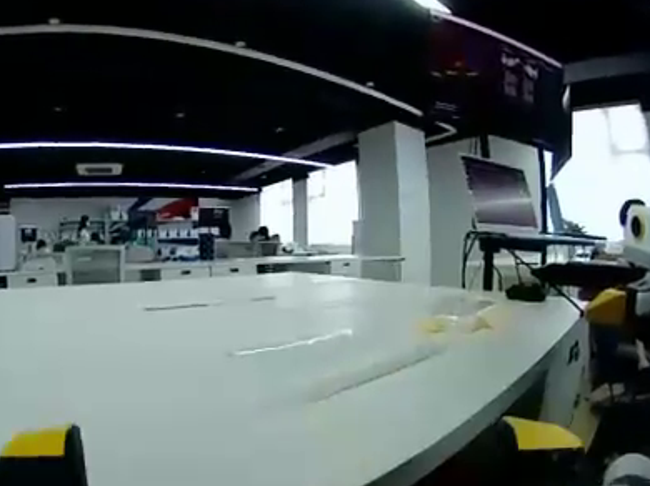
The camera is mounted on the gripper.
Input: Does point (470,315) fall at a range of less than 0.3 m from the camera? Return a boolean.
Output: false
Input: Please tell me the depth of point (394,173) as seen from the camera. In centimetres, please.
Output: 465
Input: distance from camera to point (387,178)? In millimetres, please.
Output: 4737
